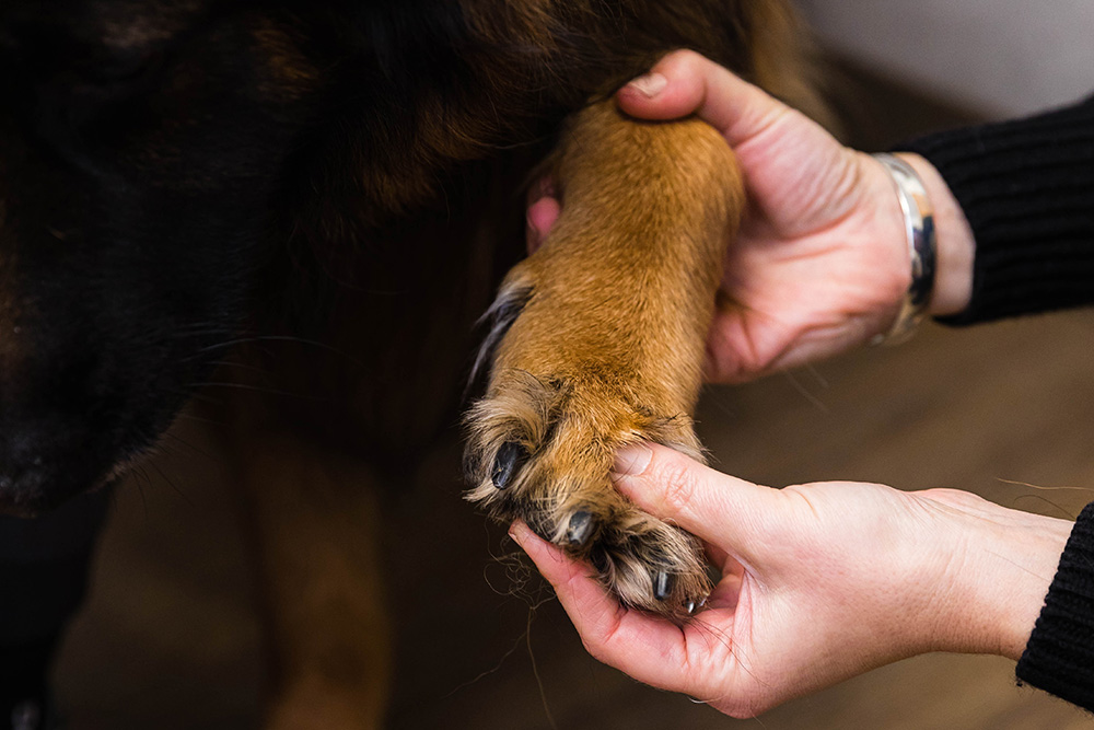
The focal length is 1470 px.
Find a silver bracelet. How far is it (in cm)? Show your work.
Position in the image: (915, 247)
Edges: (906, 339), (910, 166)
Span in the image = √((910 - 906)² + (339 - 166)²) = 173 px
True span ≈ 6.0 cm
Depth = focal length · true span / span in the image = 1470 · 6.0 / 173 = 51.0 cm
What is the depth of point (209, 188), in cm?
38.8
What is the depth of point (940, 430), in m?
0.64
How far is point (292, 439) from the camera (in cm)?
55.8
